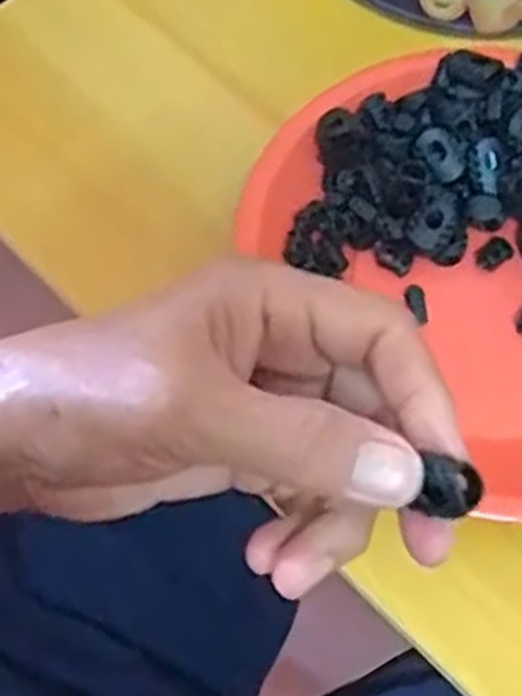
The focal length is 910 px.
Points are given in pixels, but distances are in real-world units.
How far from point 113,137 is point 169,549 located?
0.197 metres

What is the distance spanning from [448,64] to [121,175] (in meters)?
0.172

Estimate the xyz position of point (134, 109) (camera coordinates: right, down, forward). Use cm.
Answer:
(-6.0, -11.5, 43.8)

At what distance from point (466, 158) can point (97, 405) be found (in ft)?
0.635

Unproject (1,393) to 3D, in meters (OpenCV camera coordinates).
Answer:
(-0.068, 0.012, 0.244)

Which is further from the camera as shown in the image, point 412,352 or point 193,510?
point 193,510

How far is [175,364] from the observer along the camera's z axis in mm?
232

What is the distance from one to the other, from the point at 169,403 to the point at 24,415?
0.042 meters

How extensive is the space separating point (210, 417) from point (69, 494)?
6.4 cm

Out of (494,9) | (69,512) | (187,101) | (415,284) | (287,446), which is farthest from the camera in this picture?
(187,101)

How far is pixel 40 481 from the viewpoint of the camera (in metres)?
0.255

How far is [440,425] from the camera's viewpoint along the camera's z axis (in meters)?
0.237

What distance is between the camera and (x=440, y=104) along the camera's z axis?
361 millimetres

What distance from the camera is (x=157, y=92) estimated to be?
0.434 metres

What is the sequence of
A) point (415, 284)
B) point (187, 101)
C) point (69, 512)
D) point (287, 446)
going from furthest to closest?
1. point (187, 101)
2. point (415, 284)
3. point (69, 512)
4. point (287, 446)

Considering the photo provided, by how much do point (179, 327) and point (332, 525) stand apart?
0.067 m

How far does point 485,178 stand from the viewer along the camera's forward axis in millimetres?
352

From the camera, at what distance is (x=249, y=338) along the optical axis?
24.4cm

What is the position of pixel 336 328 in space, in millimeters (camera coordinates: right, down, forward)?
(21, -5, 245)

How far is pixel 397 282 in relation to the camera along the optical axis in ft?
1.179

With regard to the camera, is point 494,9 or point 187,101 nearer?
point 494,9

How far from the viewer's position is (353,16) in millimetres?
456
